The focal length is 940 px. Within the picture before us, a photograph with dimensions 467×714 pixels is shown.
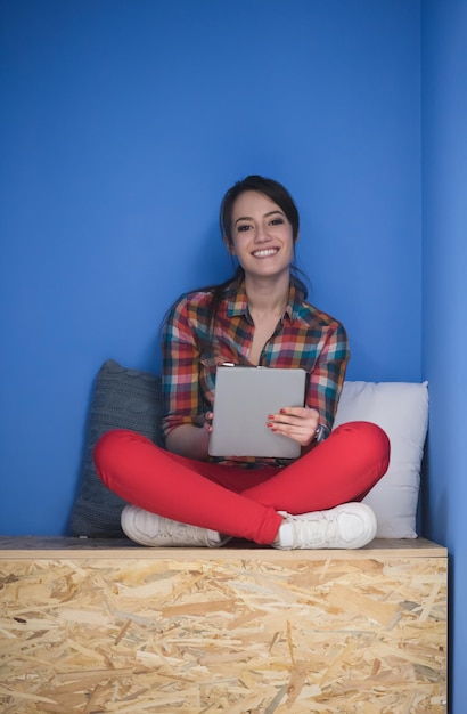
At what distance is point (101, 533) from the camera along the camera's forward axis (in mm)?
2605

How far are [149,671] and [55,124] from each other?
1.66 metres

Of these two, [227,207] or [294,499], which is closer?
[294,499]

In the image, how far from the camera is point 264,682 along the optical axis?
2.14 meters

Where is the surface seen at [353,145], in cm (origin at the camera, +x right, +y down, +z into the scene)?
(38, -66, 293)

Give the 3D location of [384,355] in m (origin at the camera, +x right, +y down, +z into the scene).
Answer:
(0.47, -0.01, 2.88)

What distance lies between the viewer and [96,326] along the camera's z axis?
9.34 feet

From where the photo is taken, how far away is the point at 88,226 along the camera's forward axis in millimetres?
2873

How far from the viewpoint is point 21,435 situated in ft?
9.19

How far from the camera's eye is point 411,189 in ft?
9.59

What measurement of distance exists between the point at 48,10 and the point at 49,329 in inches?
39.4

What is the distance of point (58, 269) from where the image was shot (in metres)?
2.86

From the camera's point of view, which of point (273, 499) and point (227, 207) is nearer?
point (273, 499)

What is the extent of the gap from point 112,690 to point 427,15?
7.00ft

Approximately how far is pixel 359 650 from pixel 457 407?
655 mm

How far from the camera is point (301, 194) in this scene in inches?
115

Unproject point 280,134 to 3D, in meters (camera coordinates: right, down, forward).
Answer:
(0.15, -0.70, 2.93)

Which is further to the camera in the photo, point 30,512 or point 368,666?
point 30,512

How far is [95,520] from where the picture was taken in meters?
2.59

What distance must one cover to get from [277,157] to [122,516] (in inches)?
50.2

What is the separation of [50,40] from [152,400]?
3.87ft
